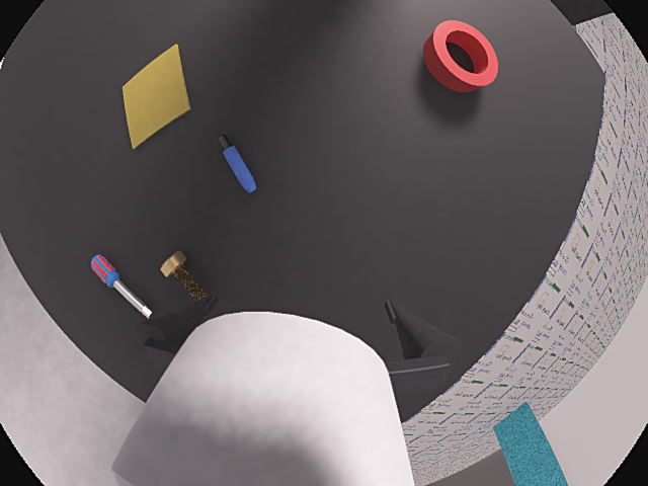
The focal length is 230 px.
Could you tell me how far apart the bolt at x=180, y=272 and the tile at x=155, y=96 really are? 5.5 inches
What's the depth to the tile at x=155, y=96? 4.5 inches
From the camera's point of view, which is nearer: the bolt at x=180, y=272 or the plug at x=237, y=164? the plug
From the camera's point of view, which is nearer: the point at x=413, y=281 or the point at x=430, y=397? the point at x=413, y=281
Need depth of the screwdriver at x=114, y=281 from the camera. 6.4 inches
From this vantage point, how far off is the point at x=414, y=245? 5.9 inches
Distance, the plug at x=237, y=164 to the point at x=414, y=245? 5.0 inches
